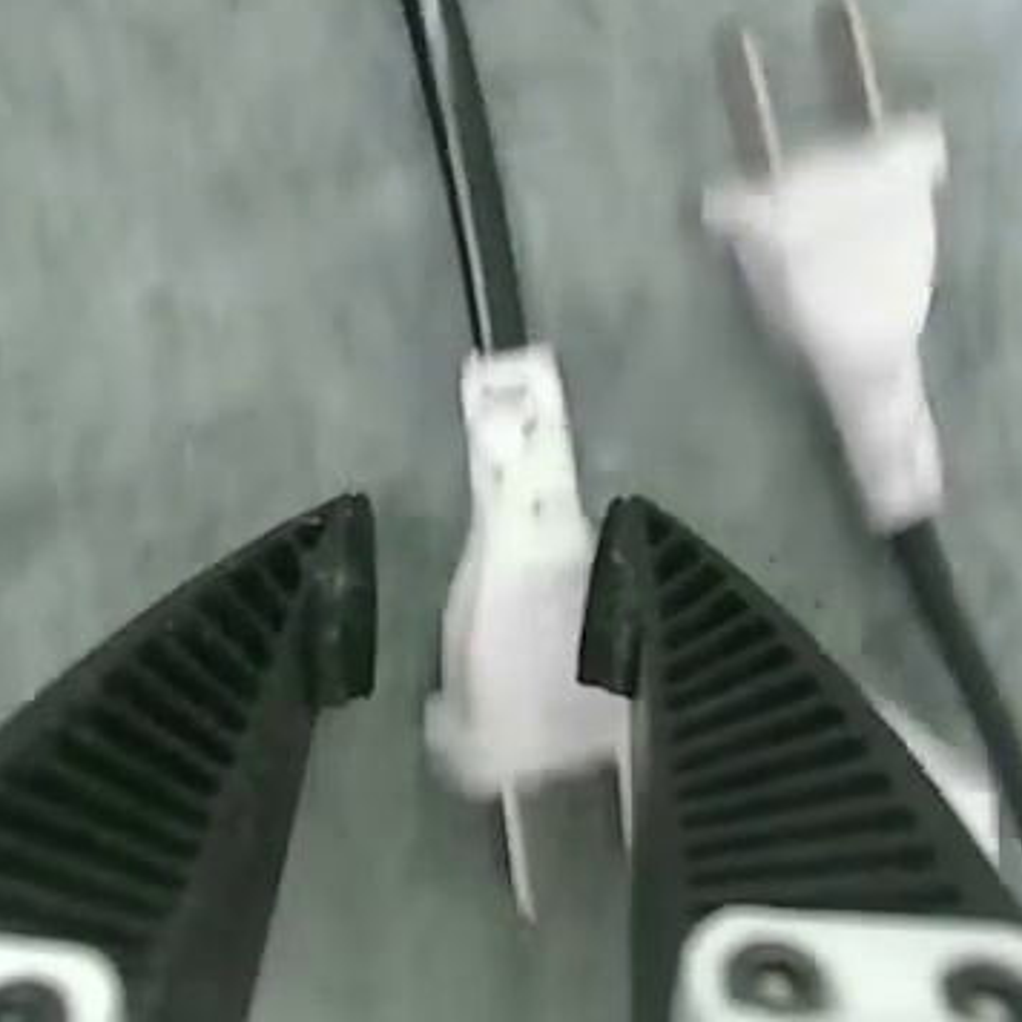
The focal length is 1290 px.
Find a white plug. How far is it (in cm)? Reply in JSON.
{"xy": [509, 722], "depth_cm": 12.3}
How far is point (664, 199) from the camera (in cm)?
13.6
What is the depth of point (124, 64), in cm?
11.9
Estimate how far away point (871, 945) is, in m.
0.07
